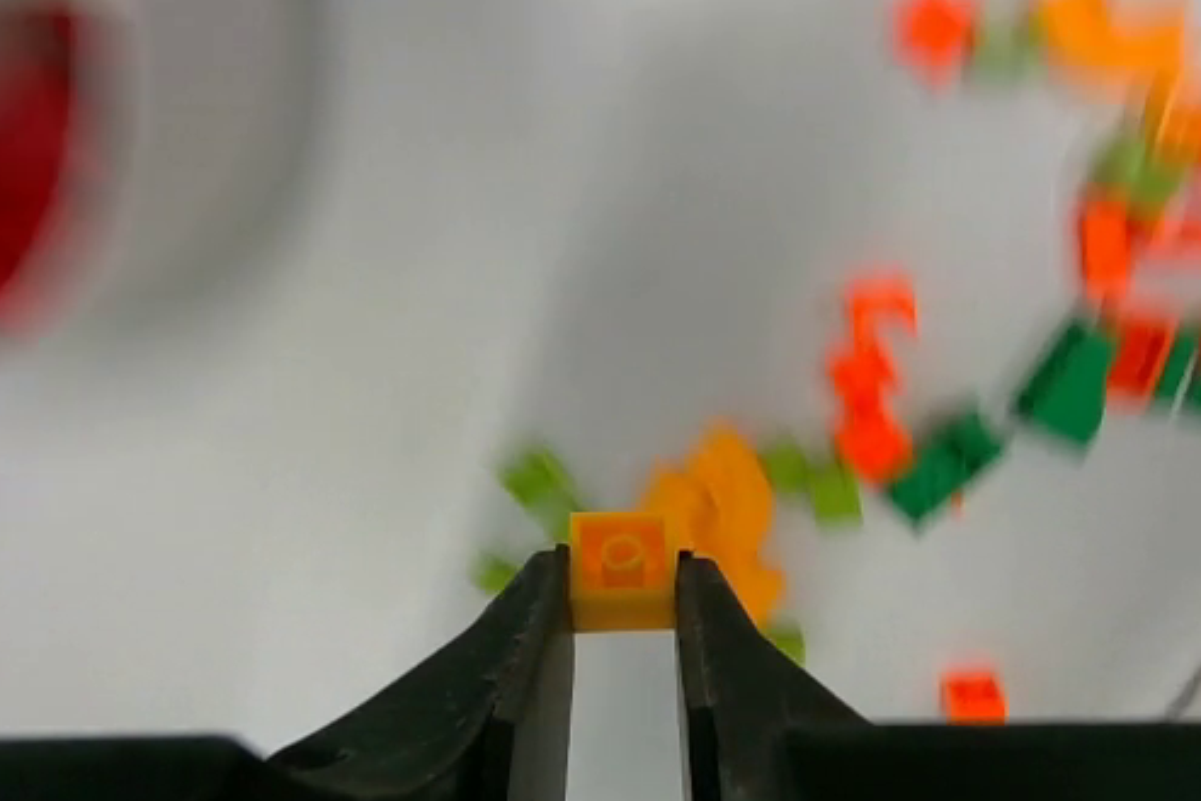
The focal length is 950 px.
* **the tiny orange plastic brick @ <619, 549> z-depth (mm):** 153
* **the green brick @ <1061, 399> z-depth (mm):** 244
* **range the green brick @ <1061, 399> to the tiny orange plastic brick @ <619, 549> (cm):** 14
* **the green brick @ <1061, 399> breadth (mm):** 18
